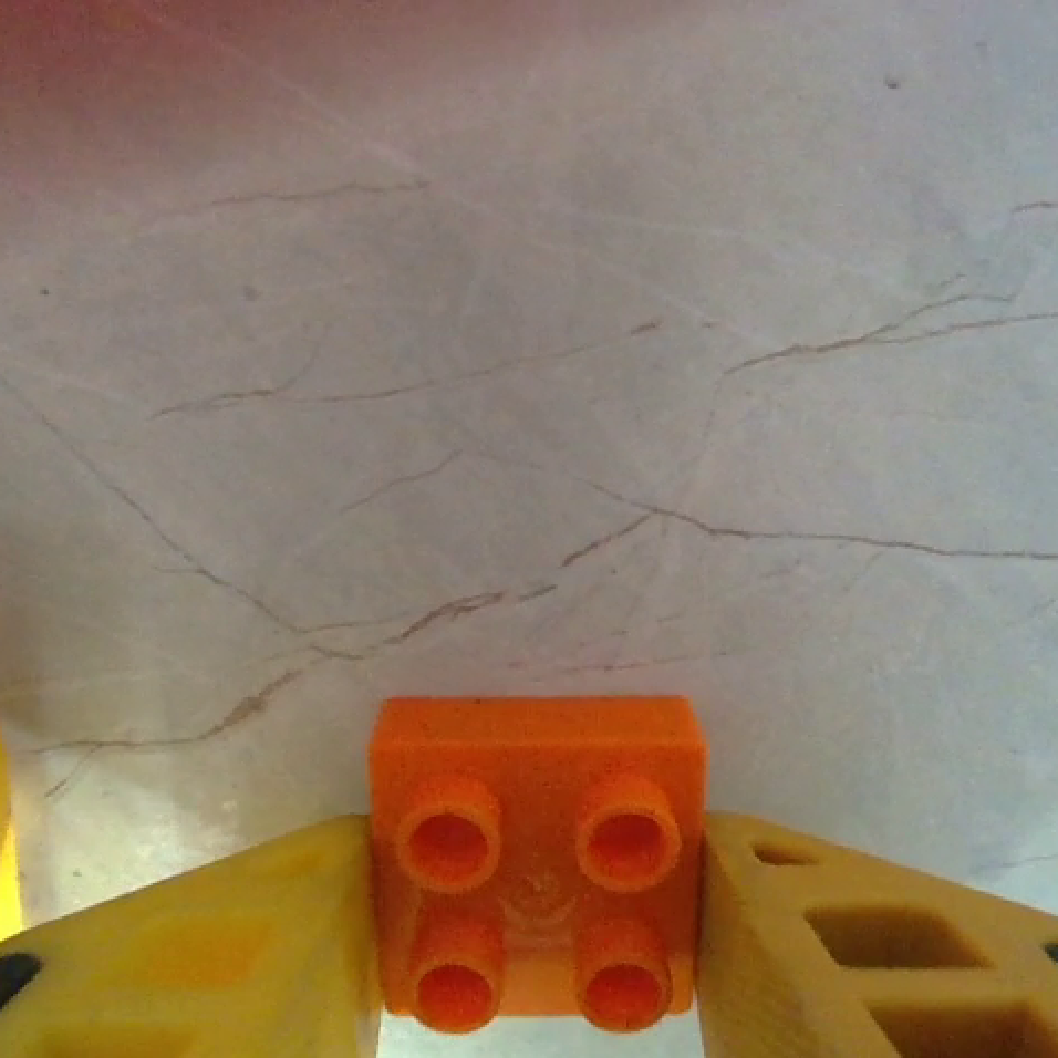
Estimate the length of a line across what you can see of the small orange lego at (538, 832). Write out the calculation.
Real size ~ 3.2 cm
Opposite edges: (537, 700), (540, 1015)
Size in the image = sqrt((540 - 537)**2 + (1015 - 700)**2) = 315 px
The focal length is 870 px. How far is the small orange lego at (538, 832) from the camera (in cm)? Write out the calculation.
Depth = focal length * real size / size in the image = 870 * 3.2 / 315 = 8.8 cm
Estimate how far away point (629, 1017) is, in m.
0.084
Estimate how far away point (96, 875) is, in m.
0.095
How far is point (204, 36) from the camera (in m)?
0.073
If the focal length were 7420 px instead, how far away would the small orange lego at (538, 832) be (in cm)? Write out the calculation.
Depth = focal length * real size / size in the image = 7420 * 3.2 / 315 = 75.4 cm
